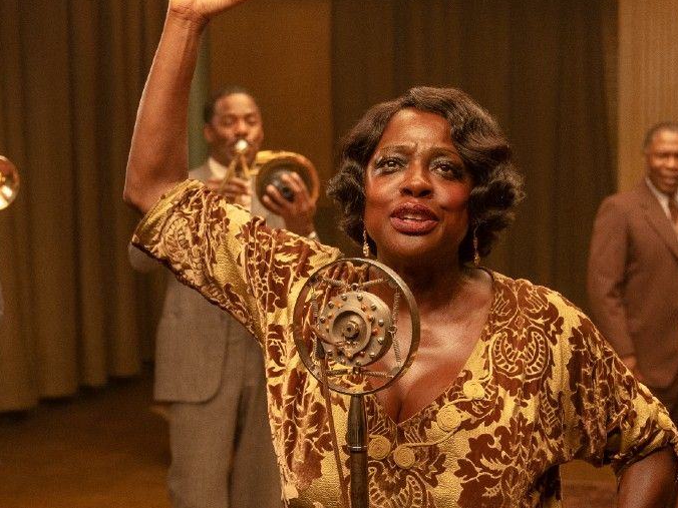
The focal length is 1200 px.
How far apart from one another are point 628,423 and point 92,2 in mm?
6426

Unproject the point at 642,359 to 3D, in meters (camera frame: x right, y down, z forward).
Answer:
(1.22, 0.42, 4.74)

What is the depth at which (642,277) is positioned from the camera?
4739 millimetres

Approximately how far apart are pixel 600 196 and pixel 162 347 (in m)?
4.68

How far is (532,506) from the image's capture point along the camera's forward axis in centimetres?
165

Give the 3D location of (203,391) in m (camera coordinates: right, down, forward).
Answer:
(-0.39, 0.40, 3.54)

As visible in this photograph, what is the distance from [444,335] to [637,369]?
3.19 metres

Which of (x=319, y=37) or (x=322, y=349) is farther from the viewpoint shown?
(x=319, y=37)

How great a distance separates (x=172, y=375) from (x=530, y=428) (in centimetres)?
211

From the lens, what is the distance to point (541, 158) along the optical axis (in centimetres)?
783

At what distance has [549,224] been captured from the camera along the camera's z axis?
310 inches

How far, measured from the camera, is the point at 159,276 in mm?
8313

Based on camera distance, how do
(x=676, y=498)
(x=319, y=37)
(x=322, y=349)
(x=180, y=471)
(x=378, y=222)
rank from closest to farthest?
1. (x=322, y=349)
2. (x=378, y=222)
3. (x=180, y=471)
4. (x=676, y=498)
5. (x=319, y=37)

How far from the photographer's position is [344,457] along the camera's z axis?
164cm

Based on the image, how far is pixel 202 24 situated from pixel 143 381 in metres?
6.80

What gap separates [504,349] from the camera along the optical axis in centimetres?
164

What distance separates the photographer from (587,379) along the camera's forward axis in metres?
1.71

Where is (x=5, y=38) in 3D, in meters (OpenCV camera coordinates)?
(-1.86, -1.21, 6.88)

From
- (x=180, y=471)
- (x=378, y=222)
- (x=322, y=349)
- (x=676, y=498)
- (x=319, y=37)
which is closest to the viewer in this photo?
(x=322, y=349)

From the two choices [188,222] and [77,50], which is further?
[77,50]

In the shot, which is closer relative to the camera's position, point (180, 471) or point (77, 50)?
point (180, 471)

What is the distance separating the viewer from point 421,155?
167 cm

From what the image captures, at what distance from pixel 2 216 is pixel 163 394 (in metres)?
3.59
